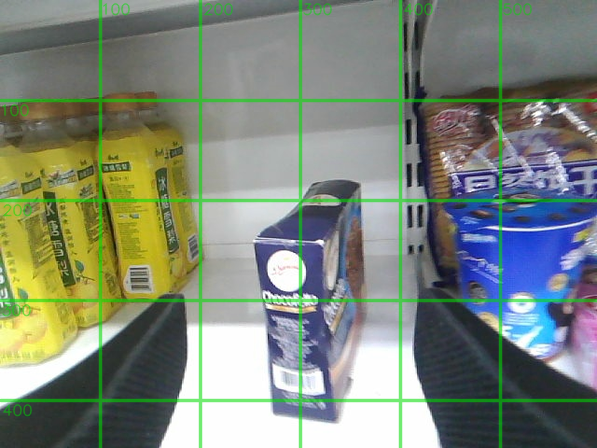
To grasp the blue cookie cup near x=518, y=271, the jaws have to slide right.
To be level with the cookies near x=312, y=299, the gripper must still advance 122 mm.
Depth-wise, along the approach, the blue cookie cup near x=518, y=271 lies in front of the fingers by 157 mm.
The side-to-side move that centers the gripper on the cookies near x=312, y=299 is 9 mm right.
